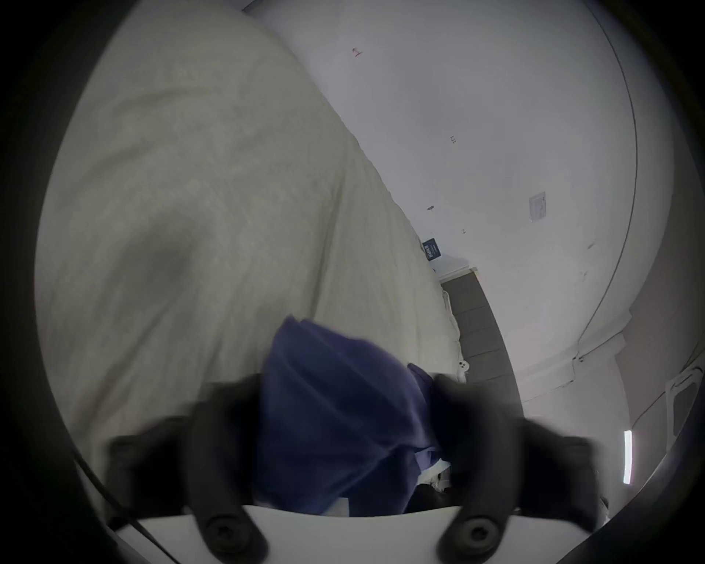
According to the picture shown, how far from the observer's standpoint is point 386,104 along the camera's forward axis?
0.77 m

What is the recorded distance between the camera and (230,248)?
11.3 centimetres

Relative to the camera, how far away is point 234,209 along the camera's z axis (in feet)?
0.40

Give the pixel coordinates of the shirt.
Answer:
(335, 412)

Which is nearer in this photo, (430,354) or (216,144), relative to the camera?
(216,144)

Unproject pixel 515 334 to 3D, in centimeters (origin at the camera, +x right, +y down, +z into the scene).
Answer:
(214.4, 68.1, 216.0)

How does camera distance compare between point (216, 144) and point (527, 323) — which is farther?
point (527, 323)

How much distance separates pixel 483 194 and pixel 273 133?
4.302ft

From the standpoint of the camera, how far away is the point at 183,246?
8.5 centimetres

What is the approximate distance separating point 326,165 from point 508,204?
1375 mm

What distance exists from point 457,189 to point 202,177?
1.30 meters

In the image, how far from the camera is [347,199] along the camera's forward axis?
32.7 centimetres

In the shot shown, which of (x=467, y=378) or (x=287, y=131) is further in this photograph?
(x=467, y=378)

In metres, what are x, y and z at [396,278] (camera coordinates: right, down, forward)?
(0.090, -0.010, 0.429)

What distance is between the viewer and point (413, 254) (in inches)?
31.08

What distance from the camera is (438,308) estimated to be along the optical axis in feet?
2.94

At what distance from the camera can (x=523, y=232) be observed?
1.20 metres

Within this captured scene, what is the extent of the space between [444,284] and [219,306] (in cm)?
155.6
